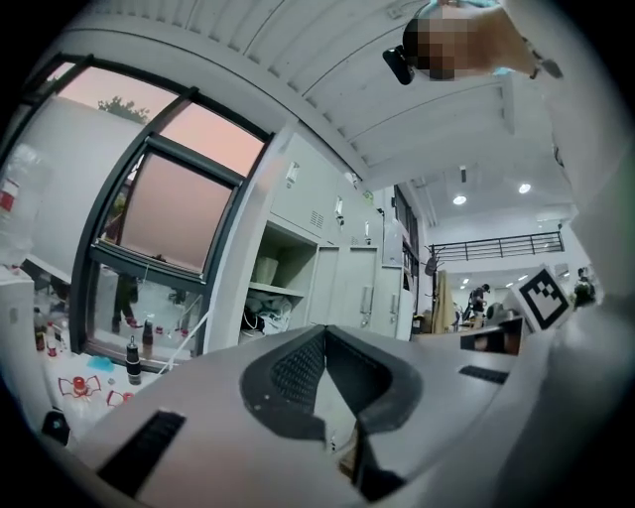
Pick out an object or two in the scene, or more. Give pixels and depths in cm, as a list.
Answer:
- small pale cup (265,270): 54.6 cm

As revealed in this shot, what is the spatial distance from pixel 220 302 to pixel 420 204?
249.56 inches

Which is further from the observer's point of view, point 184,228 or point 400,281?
point 184,228

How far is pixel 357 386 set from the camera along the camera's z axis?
0.066m

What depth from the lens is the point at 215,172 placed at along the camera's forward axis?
0.902 meters

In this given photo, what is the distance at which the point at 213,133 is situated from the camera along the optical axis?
0.944 m

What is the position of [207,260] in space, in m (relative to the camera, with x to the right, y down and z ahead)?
(-0.760, 0.046, 0.885)

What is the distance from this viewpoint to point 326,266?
0.598 m

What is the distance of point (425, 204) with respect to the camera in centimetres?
492.7

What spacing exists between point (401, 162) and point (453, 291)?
5.829 m

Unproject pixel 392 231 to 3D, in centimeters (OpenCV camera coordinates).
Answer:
(63.9, -19.5, 124.2)

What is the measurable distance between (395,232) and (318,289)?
1055 millimetres

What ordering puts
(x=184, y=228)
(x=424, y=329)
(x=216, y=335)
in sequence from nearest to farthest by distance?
(x=216, y=335) → (x=184, y=228) → (x=424, y=329)

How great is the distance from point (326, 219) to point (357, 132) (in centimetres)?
146.5

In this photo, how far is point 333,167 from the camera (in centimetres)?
76.2

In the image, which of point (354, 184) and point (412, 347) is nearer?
point (412, 347)

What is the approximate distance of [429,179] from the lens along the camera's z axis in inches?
150.51

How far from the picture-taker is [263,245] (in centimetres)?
85.6
